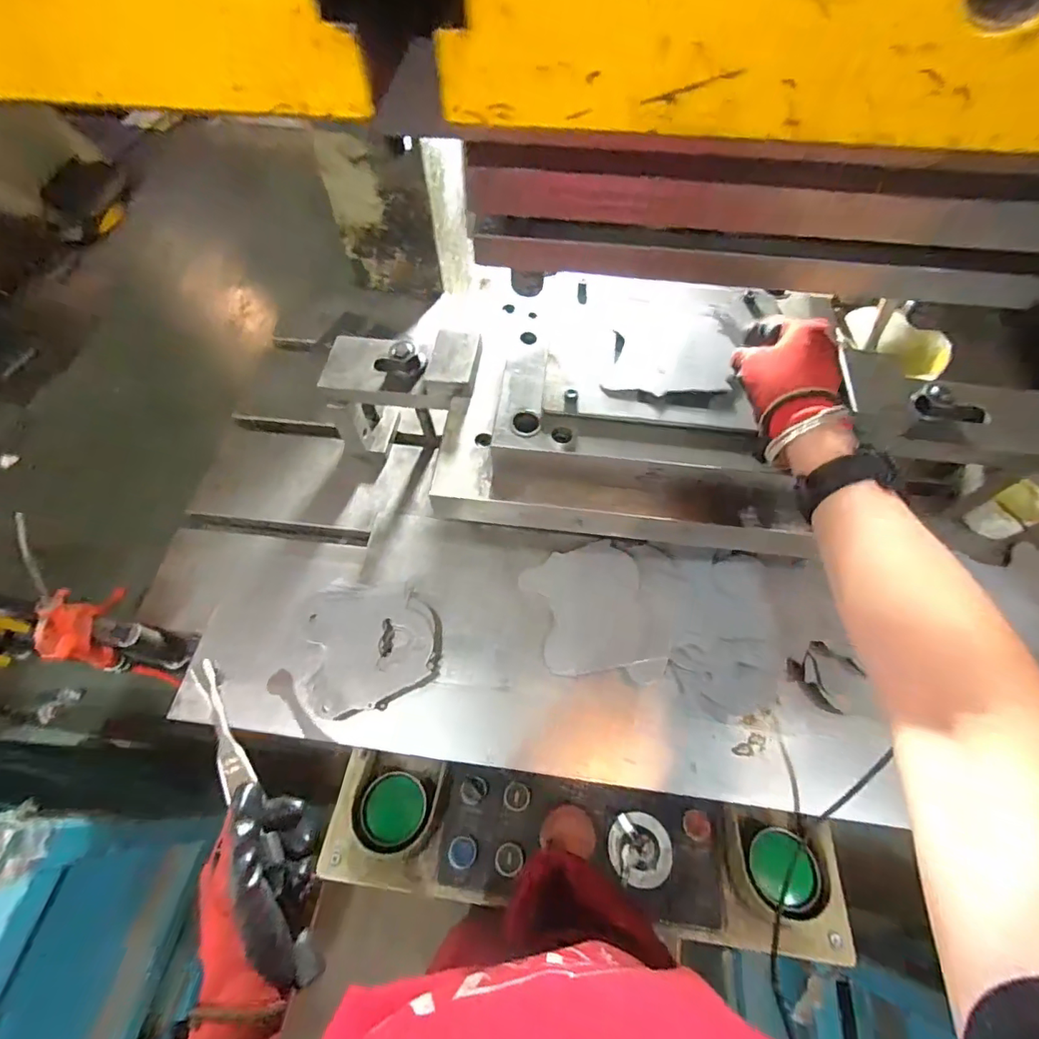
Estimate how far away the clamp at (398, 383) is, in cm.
62.5
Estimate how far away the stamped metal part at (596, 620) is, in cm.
59.0
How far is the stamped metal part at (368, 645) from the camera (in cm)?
57.2
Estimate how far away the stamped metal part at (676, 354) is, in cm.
50.5
